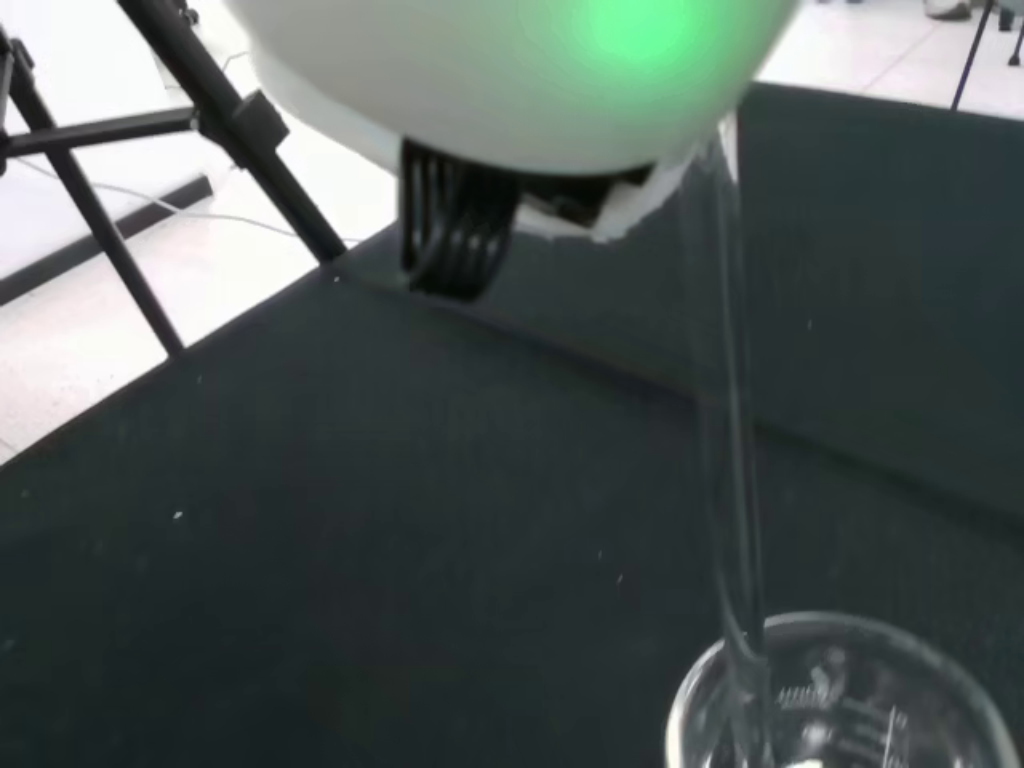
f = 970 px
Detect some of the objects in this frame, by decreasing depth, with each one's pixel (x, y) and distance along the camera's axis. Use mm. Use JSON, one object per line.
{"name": "black tripod", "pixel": [250, 130], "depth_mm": 560}
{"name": "clear glass beaker", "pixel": [848, 692], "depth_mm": 228}

